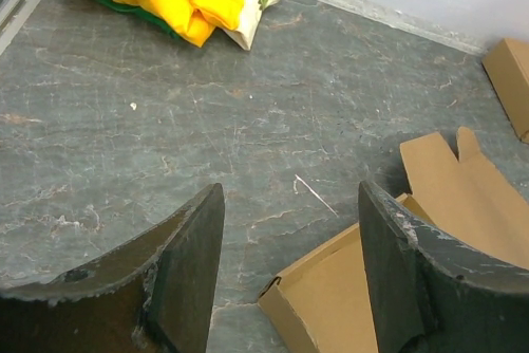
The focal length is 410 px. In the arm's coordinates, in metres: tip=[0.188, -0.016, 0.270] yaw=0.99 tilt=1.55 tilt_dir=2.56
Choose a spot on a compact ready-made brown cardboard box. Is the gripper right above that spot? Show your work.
Compact ready-made brown cardboard box: pixel (318, 305)
Spot straight below the gripper: (180, 345)
Gap right in the picture: about 0.126 m
Gap up in the picture: about 0.043 m
Picture right, in the arm's axes = (cos(yaw), sin(yaw)) = (cos(0.99), sin(0.99)) = (0.549, 0.836)
Picture up, in the arm's axes = (-sin(yaw), cos(yaw)) = (-0.836, 0.549)
Move = gap right * picture right + gap up * picture up = 0.126 * (0.549, 0.836) + 0.043 * (-0.836, 0.549) = (0.033, 0.129) m
Goal = tip + move = (0.188, -0.016) + (0.033, 0.129) = (0.221, 0.113) m
Distance to move = sqrt(0.033^2 + 0.129^2) = 0.133 m
Lined up (within 0.02 m)? 0.133 >= 0.02, so no
